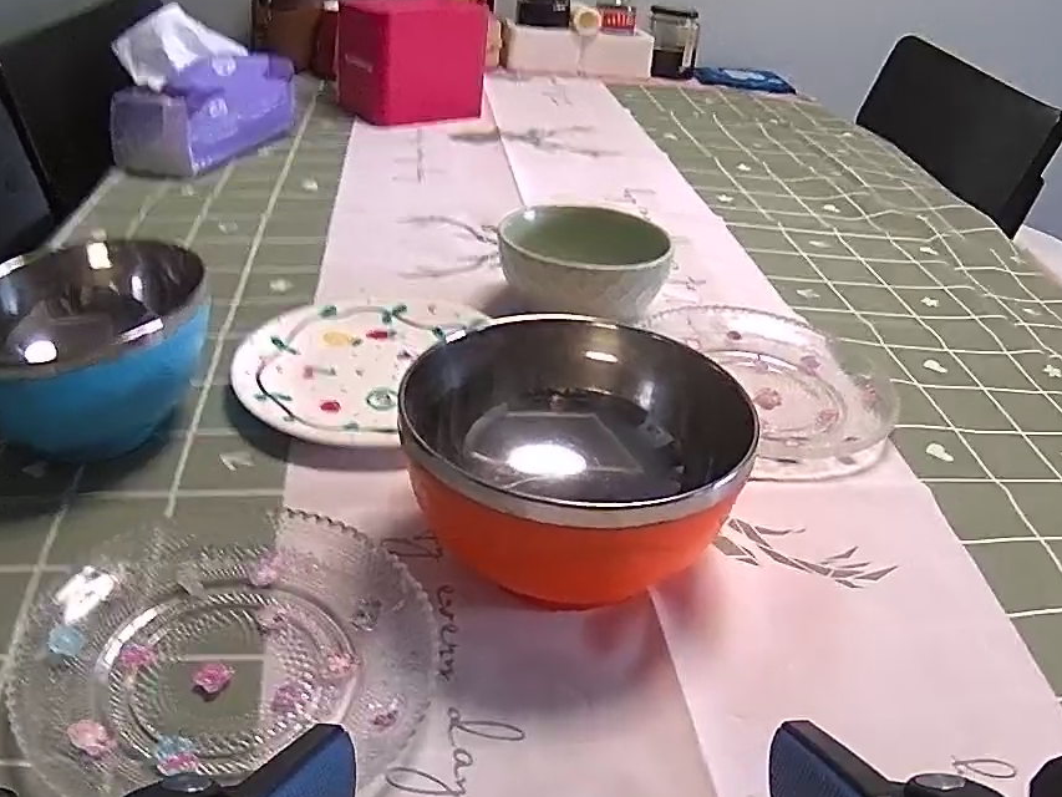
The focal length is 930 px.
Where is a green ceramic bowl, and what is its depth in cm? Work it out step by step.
Pixel: (608, 274)
Opposite edges: (499, 250), (668, 271)
Span in pixels = sqrt((668 - 499)**2 + (271 - 250)**2) = 170 px
Actual span ~ 9.2 cm
Depth = focal length * actual span / span in pixels = 930 * 9.2 / 170 = 50.3 cm
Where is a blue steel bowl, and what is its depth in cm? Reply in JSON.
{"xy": [110, 370], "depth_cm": 34.7}
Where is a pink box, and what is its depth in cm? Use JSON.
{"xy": [407, 55], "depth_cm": 80.3}
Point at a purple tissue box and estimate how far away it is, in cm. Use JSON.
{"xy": [228, 106], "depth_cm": 70.5}
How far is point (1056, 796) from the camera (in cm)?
15.9
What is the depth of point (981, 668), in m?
0.340
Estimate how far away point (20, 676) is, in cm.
29.1
